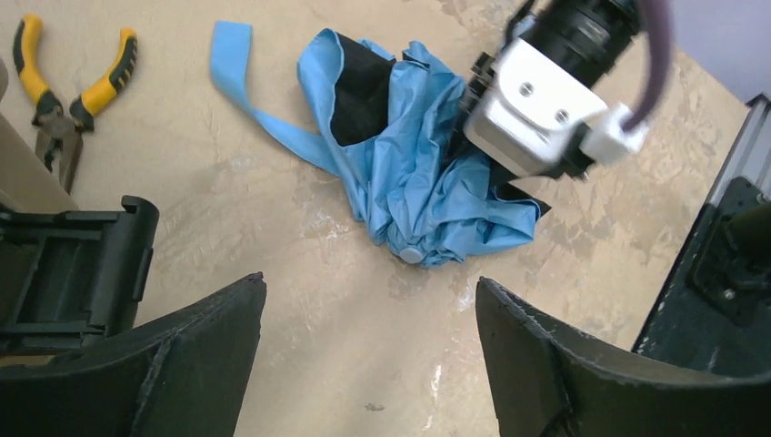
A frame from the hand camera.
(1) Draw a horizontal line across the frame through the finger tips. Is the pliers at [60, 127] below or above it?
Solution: Above
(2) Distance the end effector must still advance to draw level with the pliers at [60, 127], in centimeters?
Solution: 15cm
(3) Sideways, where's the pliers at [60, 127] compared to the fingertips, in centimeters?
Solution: Left by 22cm
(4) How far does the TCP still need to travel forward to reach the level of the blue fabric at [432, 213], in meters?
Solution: 0.10m
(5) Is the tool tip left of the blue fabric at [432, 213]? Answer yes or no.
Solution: Yes
